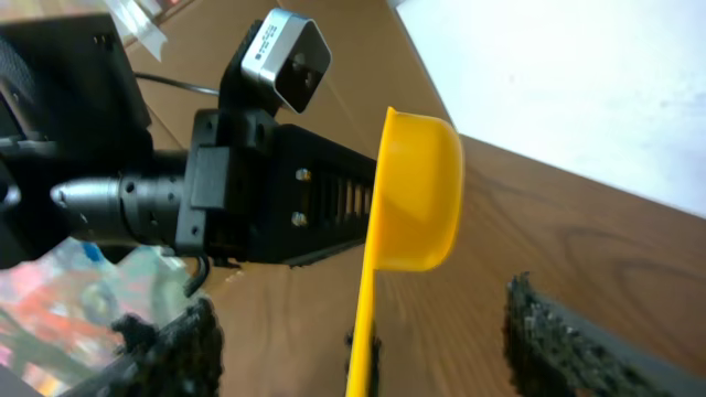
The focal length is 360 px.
**Question:** Work out how far the gripper fingertips are from the scoop at 415,211. Give it in cm. Round it. Reply in plain English.
**Answer:** From the fingertips, the distance to the scoop at 415,211 comes to 5 centimeters.

